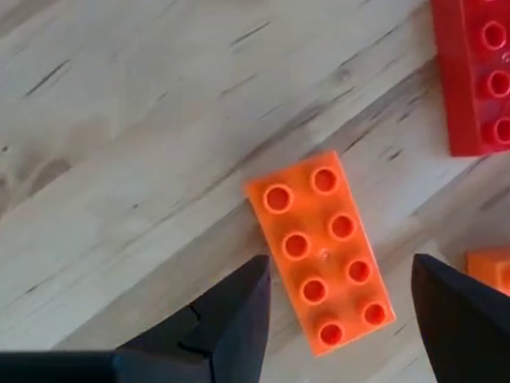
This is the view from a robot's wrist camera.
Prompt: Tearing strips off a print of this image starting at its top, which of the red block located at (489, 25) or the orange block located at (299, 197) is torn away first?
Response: the red block

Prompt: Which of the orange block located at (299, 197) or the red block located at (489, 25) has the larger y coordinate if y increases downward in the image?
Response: the orange block

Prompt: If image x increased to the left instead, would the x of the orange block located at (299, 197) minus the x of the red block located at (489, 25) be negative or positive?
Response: positive

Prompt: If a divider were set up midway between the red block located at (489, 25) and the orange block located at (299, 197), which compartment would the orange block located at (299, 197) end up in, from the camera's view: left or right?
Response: left

